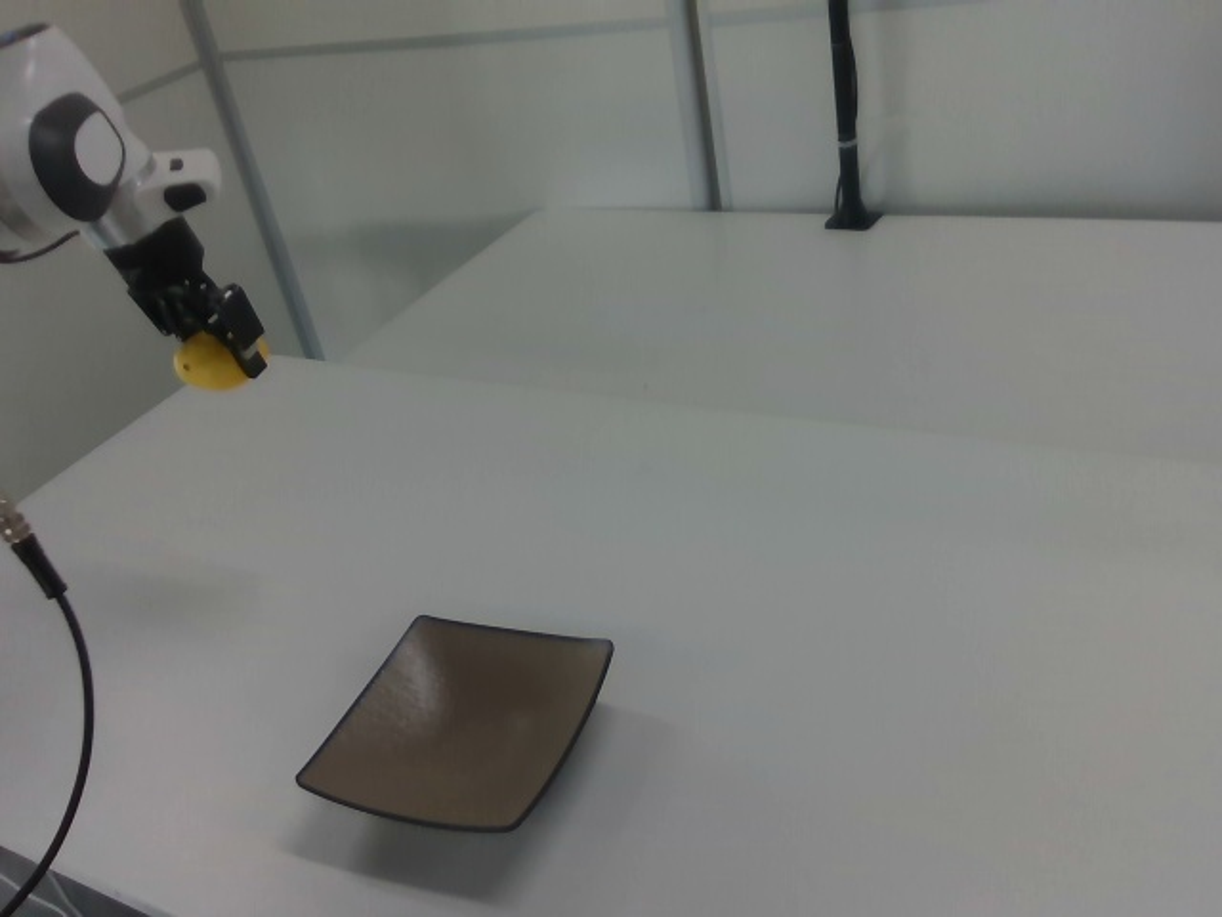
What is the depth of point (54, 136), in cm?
85.3
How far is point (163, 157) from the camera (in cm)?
100.8
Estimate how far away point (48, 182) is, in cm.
84.9
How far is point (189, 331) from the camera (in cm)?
112.8
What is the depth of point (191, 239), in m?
1.038
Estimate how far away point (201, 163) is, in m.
1.000
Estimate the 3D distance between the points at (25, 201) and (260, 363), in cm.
29.6
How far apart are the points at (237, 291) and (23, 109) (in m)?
0.237
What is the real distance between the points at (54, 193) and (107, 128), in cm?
8.7
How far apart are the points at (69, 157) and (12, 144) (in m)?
0.038
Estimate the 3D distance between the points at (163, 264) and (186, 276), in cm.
2.3
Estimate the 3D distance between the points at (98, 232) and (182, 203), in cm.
7.3
